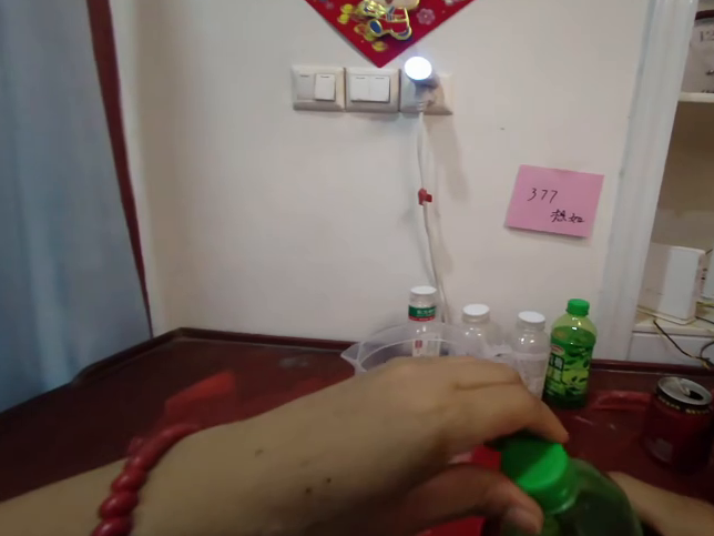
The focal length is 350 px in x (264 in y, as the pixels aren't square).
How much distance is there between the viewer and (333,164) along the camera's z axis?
1.974 ft

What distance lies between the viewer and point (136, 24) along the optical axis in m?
0.641

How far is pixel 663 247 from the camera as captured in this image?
48.9 cm

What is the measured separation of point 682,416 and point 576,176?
1.415 feet

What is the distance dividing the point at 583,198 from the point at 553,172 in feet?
0.245

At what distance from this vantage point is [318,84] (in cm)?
55.2

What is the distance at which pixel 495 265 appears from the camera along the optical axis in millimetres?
565

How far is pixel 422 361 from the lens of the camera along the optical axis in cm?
16.5

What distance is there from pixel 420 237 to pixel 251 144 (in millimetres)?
348

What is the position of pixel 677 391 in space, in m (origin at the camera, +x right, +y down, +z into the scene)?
(0.360, 0.196, 0.336)

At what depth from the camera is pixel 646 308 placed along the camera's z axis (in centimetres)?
55.4

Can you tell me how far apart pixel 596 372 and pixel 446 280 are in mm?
349

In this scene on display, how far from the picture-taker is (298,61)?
553 mm

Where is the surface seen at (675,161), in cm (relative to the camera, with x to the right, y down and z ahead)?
(98.6, -43.6, 81.1)

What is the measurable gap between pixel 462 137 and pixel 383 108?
0.139 m

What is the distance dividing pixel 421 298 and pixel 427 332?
65mm

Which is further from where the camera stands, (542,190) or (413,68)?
(542,190)

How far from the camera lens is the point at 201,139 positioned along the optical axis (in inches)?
27.00

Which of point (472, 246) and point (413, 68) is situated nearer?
point (413, 68)

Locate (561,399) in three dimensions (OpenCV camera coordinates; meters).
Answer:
(0.285, 0.250, 0.469)
